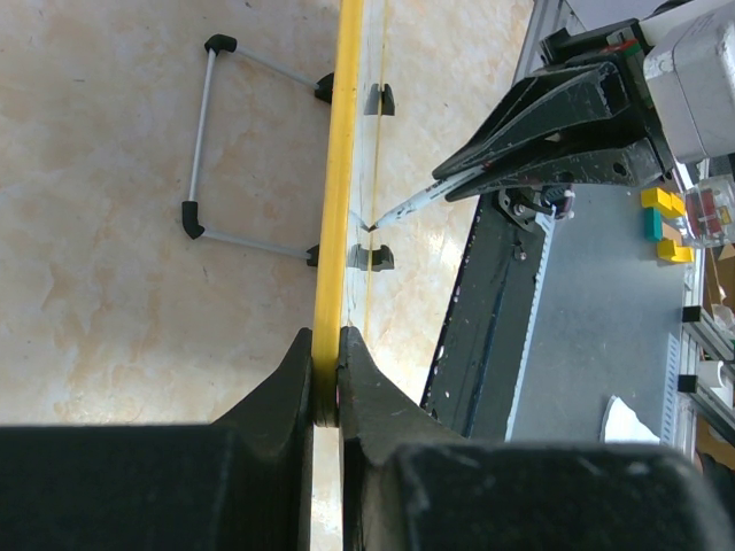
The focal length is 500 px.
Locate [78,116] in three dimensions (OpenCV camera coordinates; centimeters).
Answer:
(-18.0, -9.9, 29.4)

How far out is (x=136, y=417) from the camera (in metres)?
0.293

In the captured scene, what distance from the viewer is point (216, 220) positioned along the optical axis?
1.134 feet

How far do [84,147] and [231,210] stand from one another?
0.103m

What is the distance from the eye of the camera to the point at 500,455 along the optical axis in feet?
0.109

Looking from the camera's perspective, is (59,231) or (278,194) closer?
(59,231)

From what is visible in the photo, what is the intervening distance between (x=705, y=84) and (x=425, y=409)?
1.137 ft

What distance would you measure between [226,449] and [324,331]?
88 mm

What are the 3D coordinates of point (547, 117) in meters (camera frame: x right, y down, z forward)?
(0.089, -0.079, 0.254)

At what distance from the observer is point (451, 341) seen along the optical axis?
19.40 inches

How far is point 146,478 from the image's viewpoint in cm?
3.0

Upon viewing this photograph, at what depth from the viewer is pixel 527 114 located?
0.261m

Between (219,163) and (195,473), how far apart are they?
349mm

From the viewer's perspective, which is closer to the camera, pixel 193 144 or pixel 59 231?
pixel 59 231

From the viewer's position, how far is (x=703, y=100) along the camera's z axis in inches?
6.72

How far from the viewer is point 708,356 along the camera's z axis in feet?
2.982

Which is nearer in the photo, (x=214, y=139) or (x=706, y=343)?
(x=214, y=139)
